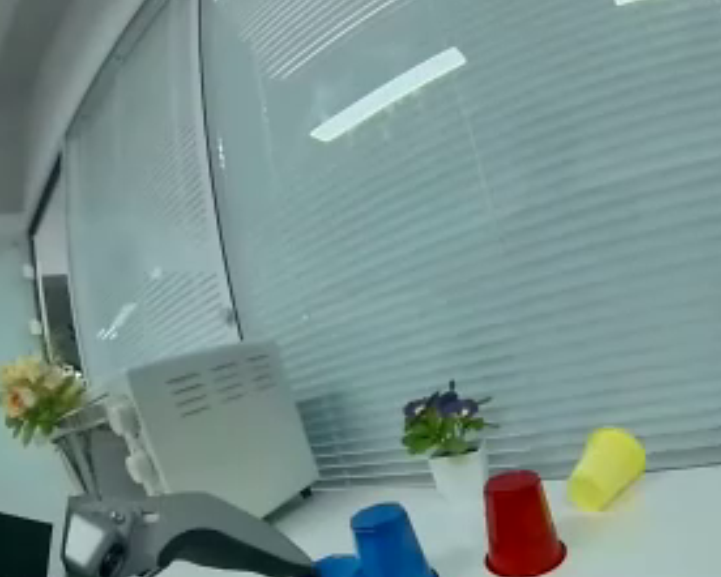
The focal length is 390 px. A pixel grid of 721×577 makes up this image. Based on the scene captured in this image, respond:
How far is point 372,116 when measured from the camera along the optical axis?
2.109 feet

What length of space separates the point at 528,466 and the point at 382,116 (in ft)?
1.861

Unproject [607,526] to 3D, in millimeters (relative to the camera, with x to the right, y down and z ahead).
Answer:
(224, 208, 268)

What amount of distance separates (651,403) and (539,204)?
0.284 metres

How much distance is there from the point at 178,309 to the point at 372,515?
83.4cm

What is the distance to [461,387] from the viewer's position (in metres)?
0.531

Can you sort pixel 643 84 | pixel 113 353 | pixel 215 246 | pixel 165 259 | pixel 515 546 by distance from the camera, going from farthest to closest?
pixel 113 353
pixel 165 259
pixel 215 246
pixel 643 84
pixel 515 546

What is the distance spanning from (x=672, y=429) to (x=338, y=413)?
521 millimetres

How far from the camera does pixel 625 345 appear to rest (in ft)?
1.312

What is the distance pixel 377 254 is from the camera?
62.5 cm

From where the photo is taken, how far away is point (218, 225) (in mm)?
850

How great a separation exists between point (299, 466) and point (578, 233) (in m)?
0.525

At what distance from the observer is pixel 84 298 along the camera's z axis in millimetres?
1429

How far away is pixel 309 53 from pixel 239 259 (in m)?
0.409

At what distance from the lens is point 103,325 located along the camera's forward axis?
4.295 ft

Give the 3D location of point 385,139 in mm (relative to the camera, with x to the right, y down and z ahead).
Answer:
(33, -231, 626)

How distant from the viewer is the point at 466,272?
1.753 feet

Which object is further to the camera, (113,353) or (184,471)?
(113,353)

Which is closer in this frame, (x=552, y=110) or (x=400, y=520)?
(x=400, y=520)

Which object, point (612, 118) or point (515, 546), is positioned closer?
point (515, 546)

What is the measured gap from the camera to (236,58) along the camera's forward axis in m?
0.868

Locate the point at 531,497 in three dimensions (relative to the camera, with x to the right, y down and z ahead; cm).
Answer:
(13.1, 15.8, 25.5)

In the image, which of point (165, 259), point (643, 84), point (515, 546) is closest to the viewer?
point (515, 546)
